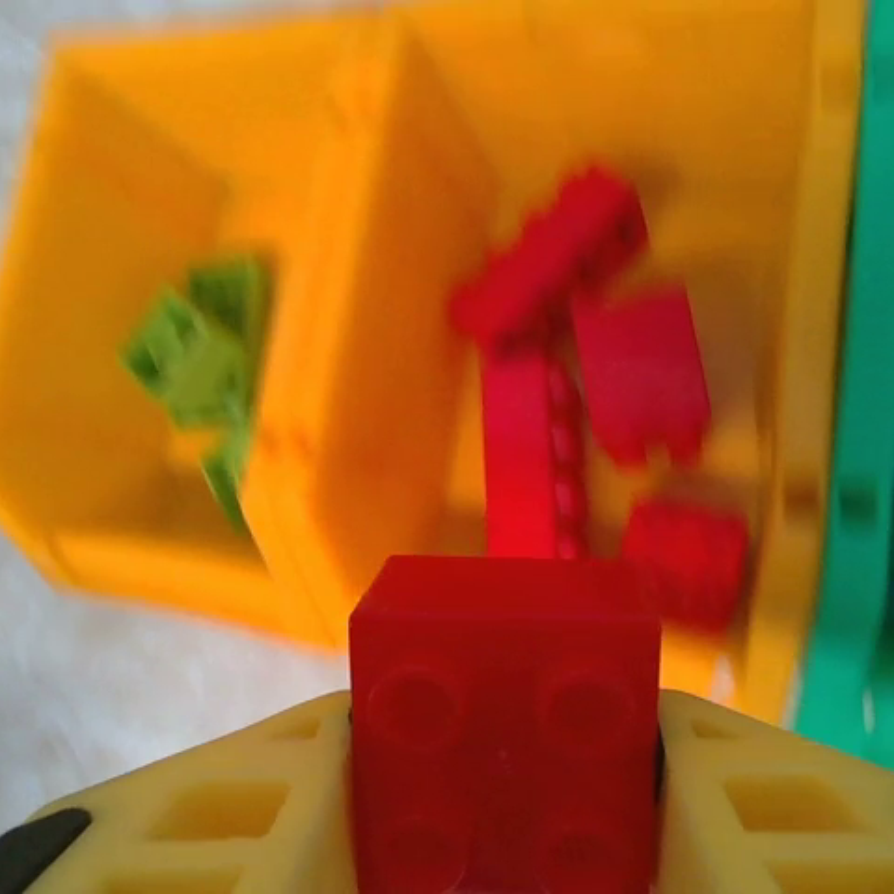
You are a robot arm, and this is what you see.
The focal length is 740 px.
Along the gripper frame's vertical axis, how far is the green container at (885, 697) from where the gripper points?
1.7 inches down
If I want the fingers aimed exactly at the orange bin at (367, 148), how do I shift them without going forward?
1.4 inches left, then 2.4 inches up
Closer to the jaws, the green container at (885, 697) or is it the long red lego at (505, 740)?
the long red lego
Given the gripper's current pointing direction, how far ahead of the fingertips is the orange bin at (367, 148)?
5.3 inches
